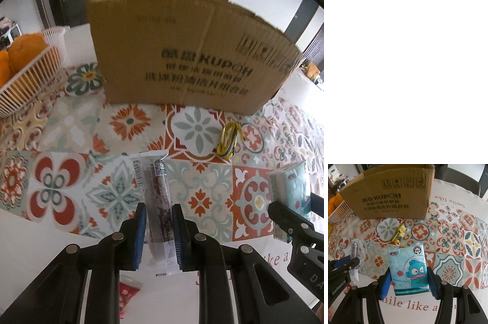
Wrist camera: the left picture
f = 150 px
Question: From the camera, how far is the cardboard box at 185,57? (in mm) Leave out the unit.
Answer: 129

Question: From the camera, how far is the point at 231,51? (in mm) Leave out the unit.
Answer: 114

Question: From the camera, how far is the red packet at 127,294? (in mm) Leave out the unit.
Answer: 114

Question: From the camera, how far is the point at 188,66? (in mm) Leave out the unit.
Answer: 141

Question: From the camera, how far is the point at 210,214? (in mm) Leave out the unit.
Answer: 169

